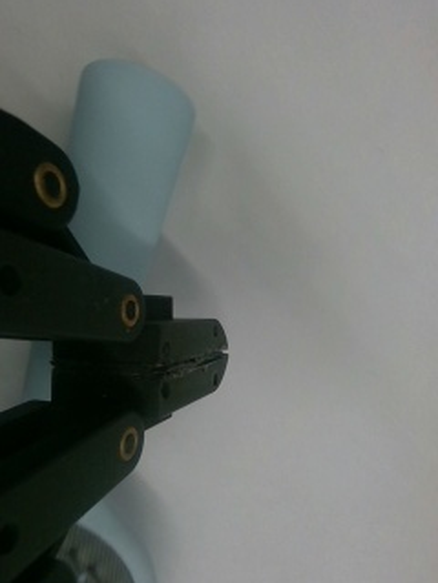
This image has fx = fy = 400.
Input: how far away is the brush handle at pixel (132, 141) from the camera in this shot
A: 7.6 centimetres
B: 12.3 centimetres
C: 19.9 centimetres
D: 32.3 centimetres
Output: B: 12.3 centimetres
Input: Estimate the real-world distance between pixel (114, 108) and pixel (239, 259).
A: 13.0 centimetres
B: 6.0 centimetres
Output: B: 6.0 centimetres
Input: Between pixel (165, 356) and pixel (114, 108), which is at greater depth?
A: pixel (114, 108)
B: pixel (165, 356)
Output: A: pixel (114, 108)
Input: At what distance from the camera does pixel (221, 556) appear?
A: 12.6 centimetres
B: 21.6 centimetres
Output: A: 12.6 centimetres
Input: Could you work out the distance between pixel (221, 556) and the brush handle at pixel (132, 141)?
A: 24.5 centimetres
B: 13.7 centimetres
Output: B: 13.7 centimetres
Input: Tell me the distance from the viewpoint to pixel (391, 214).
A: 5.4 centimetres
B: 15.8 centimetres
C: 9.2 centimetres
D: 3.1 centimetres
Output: B: 15.8 centimetres
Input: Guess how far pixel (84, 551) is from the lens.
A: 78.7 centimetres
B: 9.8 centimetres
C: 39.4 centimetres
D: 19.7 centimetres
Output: B: 9.8 centimetres
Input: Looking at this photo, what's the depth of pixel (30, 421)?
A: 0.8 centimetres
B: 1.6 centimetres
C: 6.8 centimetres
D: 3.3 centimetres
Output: C: 6.8 centimetres
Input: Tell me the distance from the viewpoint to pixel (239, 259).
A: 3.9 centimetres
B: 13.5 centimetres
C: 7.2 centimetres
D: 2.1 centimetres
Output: B: 13.5 centimetres
